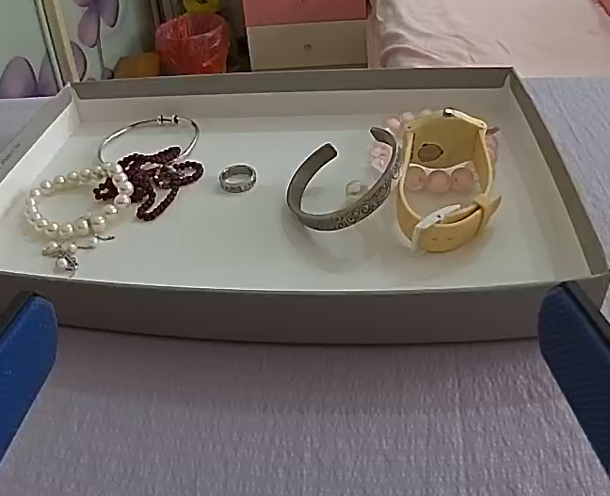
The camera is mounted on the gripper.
The spot at (66, 431) — depth in inches?
around 8.6 inches
Is the spot at (32, 67) nearer to the camera than the spot at (52, 171), or the other way round?
the spot at (52, 171)
Can you tell how far the spot at (26, 194) is from the camera in inches?
around 13.8 inches
Tell me how far it is between the spot at (66, 431) and the spot at (357, 225). (Unit: inches)
around 7.0 inches
How far off is the spot at (496, 148) from the spot at (473, 137) in inches?
around 1.5 inches
